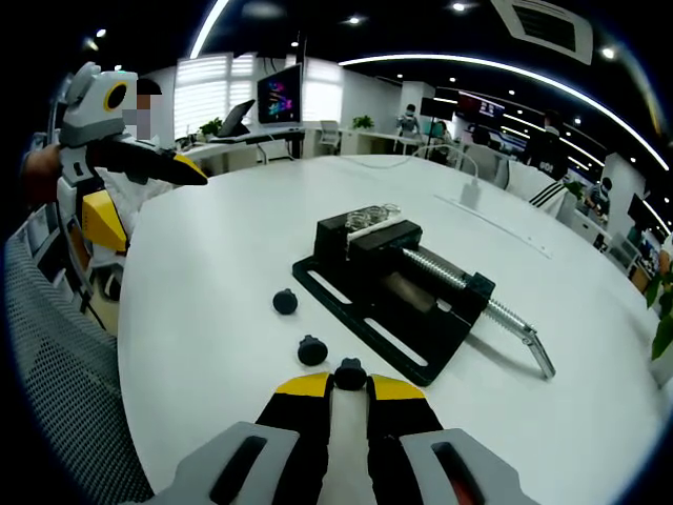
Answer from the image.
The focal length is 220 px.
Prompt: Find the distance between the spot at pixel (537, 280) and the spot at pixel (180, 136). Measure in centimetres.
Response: Around 458.4 cm.

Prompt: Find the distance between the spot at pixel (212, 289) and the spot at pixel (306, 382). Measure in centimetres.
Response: Around 13.5 cm.

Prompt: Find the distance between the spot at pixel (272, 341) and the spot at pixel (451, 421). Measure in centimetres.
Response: Around 12.9 cm.

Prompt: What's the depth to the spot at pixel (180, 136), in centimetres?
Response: Roughly 258.0 cm from the viewpoint.

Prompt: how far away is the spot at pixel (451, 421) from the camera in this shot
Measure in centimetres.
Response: That's 10.0 cm.

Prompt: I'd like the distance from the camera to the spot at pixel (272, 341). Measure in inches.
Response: That's 5.6 in.

